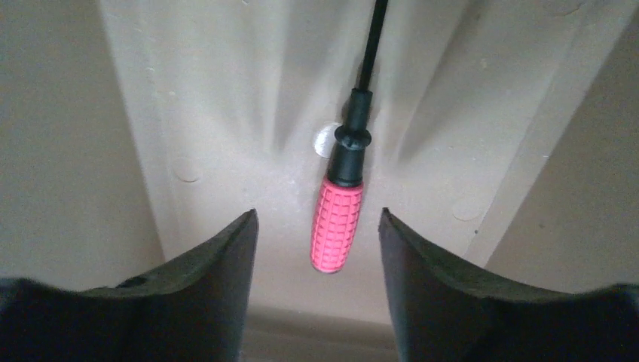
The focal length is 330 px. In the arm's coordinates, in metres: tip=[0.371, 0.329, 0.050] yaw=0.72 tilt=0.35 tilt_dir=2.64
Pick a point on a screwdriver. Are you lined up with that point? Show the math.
Screwdriver: at (336, 218)
Going straight down, the gripper lands at: (320, 208)
Gap right in the image ~ 0.007 m
Gap up in the image ~ -0.004 m
Image right, in the arm's axes = (cos(yaw), sin(yaw)) = (cos(0.72), sin(0.72)) = (0.752, 0.659)
Image up, in the arm's axes = (-sin(yaw), cos(yaw)) = (-0.659, 0.752)
Move = gap right * image right + gap up * image up = 0.007 * (0.752, 0.659) + (-0.004) * (-0.659, 0.752) = (0.008, 0.002) m
Goal = tip + move = (0.371, 0.329) + (0.008, 0.002) = (0.379, 0.331) m
Length of the move = sqrt(0.008**2 + 0.002**2) = 0.008 m
Lined up (within 0.02 m)? 0.008 < 0.02, so yes
